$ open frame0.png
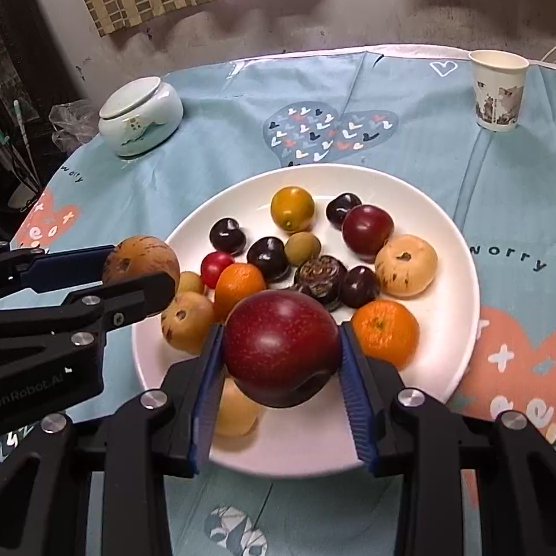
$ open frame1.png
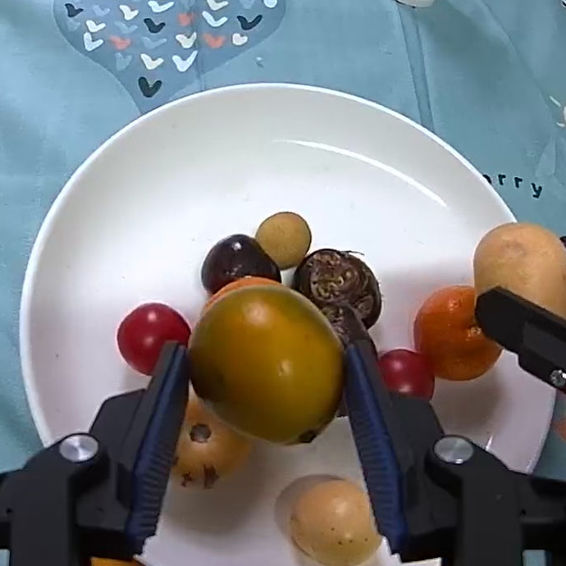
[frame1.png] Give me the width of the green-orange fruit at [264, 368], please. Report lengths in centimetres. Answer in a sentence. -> It's about 3.8 centimetres across.
